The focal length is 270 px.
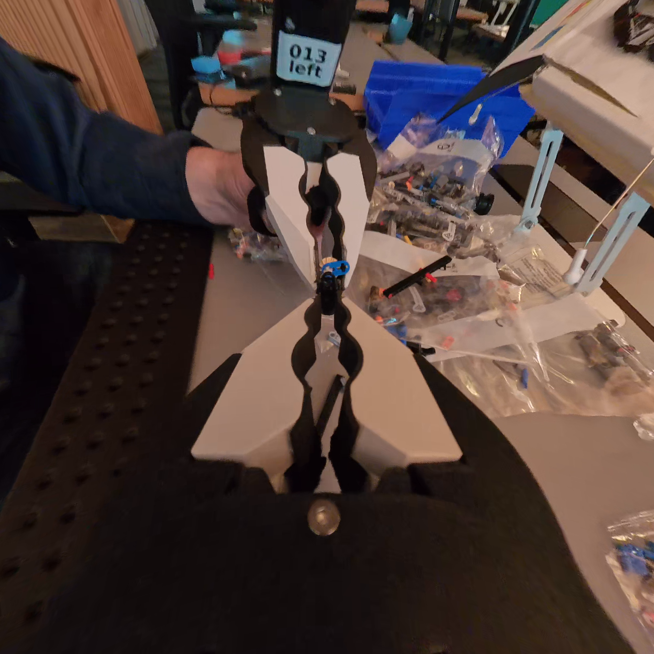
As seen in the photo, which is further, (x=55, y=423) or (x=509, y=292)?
(x=509, y=292)

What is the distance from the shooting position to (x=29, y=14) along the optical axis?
1.463 feet

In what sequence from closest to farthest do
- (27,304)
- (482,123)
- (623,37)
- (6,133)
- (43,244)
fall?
(623,37)
(6,133)
(27,304)
(43,244)
(482,123)

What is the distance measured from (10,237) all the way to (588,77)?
0.889 m

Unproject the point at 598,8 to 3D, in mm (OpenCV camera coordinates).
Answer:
(264, -310, 267)

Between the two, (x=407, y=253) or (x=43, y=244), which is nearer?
(x=407, y=253)

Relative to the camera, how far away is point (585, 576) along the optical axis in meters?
0.186

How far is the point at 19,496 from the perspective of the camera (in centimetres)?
17.6

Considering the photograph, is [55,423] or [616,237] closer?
[55,423]

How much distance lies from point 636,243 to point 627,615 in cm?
49.7

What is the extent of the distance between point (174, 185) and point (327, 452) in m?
0.330

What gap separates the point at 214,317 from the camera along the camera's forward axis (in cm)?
29.3

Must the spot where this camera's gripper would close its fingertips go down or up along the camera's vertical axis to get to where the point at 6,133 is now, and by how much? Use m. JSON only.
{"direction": "up", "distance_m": 0.184}

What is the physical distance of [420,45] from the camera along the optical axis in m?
1.404

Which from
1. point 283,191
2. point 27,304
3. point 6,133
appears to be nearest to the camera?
point 283,191

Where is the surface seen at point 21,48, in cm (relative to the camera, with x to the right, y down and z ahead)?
(-52.7, -48.1, 47.4)

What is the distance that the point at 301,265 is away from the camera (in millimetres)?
156

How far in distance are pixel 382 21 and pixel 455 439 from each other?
7.030 ft

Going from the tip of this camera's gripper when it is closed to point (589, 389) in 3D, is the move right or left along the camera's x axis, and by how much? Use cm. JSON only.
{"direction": "right", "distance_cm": 25.4}

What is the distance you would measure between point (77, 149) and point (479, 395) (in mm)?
505

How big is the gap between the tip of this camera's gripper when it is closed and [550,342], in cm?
28.1

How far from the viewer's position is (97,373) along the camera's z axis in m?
0.227

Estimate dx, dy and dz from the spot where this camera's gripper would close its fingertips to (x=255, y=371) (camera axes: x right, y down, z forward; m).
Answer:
(-0.023, 0.029, -0.066)

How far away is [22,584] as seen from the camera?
0.498 feet

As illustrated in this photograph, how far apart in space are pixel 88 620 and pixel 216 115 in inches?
31.58

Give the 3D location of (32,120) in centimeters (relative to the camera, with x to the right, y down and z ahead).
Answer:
(-30.5, -21.4, 28.4)

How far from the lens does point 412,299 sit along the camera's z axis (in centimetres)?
31.7
